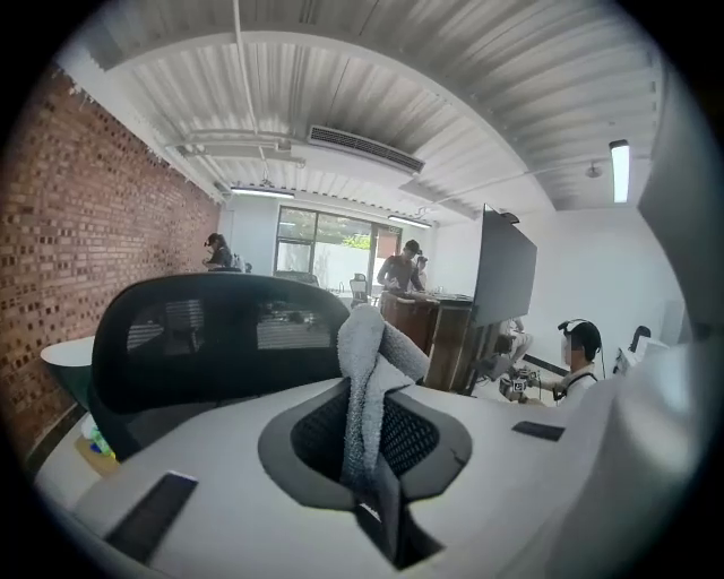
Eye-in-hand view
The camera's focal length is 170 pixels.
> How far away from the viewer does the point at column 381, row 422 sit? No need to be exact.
3 inches.
